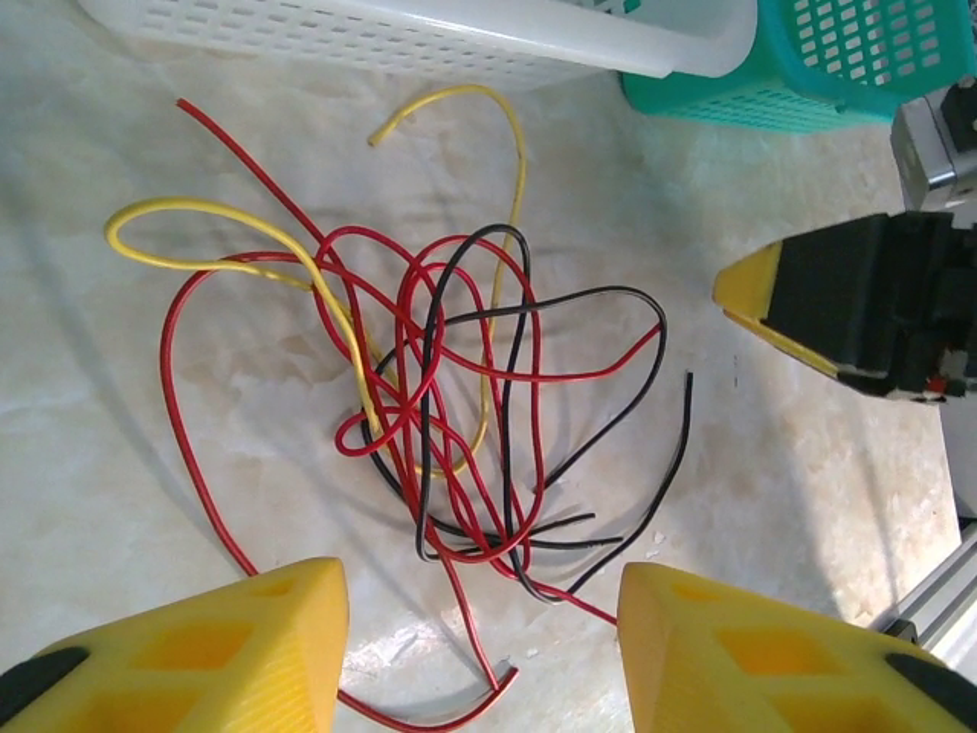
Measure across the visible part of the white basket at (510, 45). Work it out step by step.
Physical size ≈ 21.1 cm
Edges: (190, 44), (751, 44)
Apparent size = 751 - 190 = 561 px
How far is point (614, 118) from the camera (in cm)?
34.4
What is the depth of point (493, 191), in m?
0.29
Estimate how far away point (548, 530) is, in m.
0.29
